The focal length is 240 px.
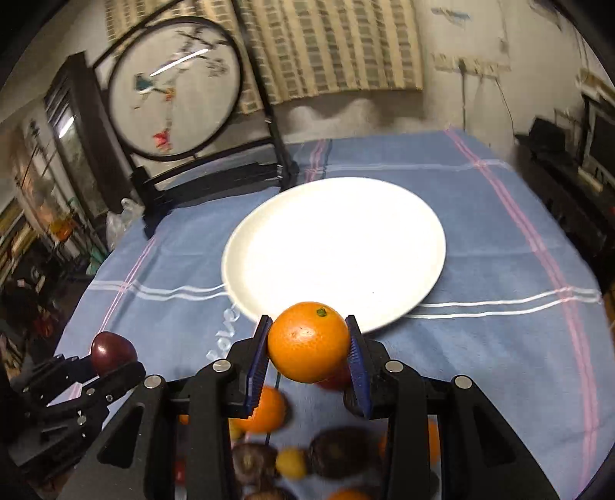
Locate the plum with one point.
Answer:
(113,352)

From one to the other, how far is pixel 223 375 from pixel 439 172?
0.446 metres

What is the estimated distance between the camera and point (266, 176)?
1.379 ft

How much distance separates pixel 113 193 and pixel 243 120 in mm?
1028

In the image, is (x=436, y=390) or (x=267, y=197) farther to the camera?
(x=267, y=197)

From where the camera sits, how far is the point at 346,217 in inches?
12.53

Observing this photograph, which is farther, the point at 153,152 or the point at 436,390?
the point at 153,152

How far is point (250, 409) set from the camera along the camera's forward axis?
0.206ft

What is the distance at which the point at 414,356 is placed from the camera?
0.179 metres

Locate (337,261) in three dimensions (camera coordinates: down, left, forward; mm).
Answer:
(0, -32, 269)

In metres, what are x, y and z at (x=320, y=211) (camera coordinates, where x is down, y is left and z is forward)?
(-0.072, -0.017, 0.339)

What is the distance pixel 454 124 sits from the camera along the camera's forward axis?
777 mm

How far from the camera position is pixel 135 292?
312 mm

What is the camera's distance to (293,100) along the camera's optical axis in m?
0.862

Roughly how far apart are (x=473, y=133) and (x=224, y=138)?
120.7cm

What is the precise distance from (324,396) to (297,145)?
57.0 centimetres

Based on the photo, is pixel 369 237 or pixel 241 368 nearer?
pixel 241 368

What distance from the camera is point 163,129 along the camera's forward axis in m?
0.338
